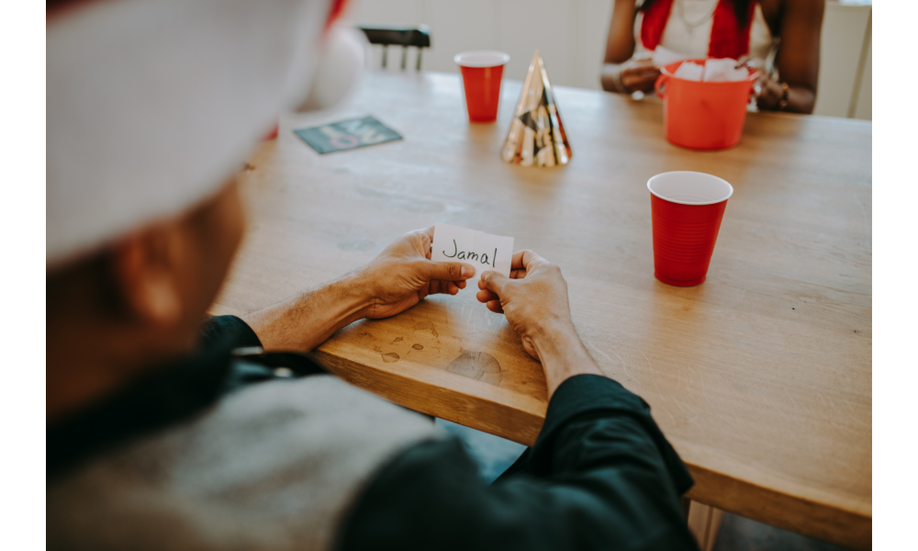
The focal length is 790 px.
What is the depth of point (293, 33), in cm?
46.5
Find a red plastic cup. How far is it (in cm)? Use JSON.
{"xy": [686, 224], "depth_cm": 79.0}
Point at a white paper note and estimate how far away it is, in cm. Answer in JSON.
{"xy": [472, 250], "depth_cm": 82.6}
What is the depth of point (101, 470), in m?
0.464
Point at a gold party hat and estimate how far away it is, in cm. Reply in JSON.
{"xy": [536, 124], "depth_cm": 112.0}
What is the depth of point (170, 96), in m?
0.430
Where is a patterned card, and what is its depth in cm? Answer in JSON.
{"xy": [347, 135], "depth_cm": 128.7}
